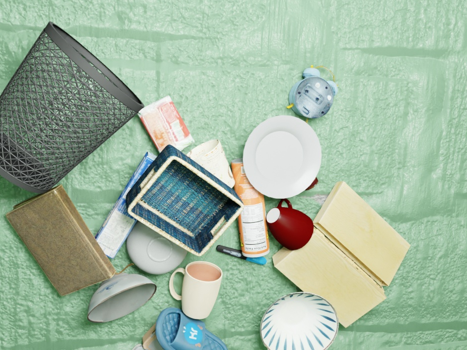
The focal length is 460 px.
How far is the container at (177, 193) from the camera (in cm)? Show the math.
Edges: (143, 173), (224, 231)
Actual size ~ 19.5 cm
Size in pixels = sqrt((224 - 143)**2 + (231 - 173)**2) = 100 px
Depth = focal length * actual size / size in pixels = 460 * 19.5 / 100 = 89.7 cm
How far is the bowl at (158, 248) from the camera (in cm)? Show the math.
Edges: (128, 234), (178, 265)
Actual size ~ 12.5 cm
Size in pixels = sqrt((178 - 128)**2 + (265 - 234)**2) = 59 px
Depth = focal length * actual size / size in pixels = 460 * 12.5 / 59 = 97.5 cm
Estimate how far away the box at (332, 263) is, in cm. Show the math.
Edges: (312, 220), (387, 285)
Actual size ~ 23.1 cm
Size in pixels = sqrt((387 - 312)**2 + (285 - 220)**2) = 99 px
Depth = focal length * actual size / size in pixels = 460 * 23.1 / 99 = 107.3 cm
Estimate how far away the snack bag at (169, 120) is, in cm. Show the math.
Edges: (153, 102), (180, 150)
Actual size ~ 11.4 cm
Size in pixels = sqrt((180 - 153)**2 + (150 - 102)**2) = 55 px
Depth = focal length * actual size / size in pixels = 460 * 11.4 / 55 = 95.3 cm
